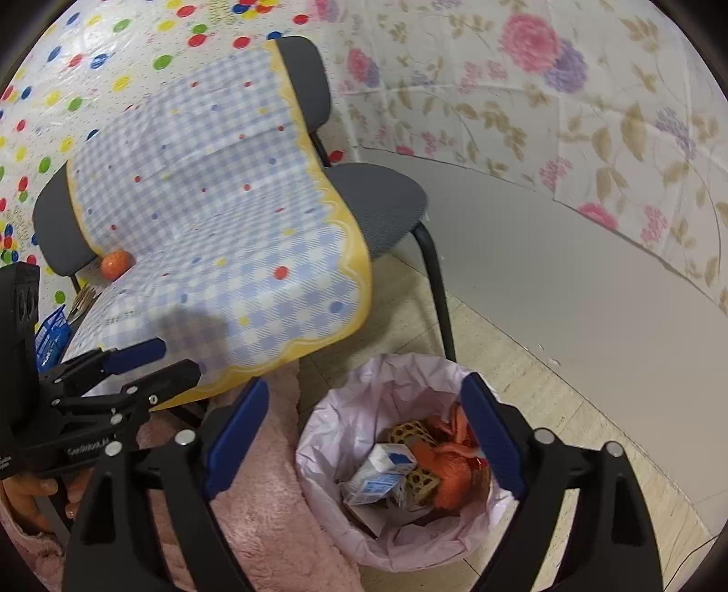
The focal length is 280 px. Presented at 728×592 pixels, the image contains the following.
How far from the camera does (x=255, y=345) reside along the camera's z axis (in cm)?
27.9

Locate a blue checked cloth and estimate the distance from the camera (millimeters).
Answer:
(218, 218), 461 millimeters

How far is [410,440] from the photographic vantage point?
1.271ft

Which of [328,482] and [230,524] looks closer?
[230,524]

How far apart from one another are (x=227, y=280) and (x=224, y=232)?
157 mm

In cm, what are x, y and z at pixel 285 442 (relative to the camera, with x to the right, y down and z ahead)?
(-10.0, 17.5, 32.5)

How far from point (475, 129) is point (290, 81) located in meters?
0.386

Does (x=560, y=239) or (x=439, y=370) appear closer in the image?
(x=439, y=370)

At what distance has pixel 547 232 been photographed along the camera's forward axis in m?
0.422

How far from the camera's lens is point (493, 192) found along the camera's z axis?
1.600 ft

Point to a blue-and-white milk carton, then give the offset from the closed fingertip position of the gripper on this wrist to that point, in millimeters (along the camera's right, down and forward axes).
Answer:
(380, 474), offset (21, 180, 189)

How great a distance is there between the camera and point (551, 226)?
40.6 centimetres

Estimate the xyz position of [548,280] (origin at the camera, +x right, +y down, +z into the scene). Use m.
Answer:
(0.373, -0.054, 0.473)

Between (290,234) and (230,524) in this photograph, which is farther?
(290,234)

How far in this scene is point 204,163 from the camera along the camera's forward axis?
459 mm

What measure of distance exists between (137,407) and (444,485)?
1.173ft

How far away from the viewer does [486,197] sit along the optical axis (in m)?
0.513

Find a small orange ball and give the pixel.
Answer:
(113, 264)

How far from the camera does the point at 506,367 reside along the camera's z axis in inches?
24.71

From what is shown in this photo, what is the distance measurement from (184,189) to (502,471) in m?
0.659

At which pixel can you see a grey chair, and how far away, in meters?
[387,205], 0.311 meters

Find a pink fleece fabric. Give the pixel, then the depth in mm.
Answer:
[269,501], 220 mm
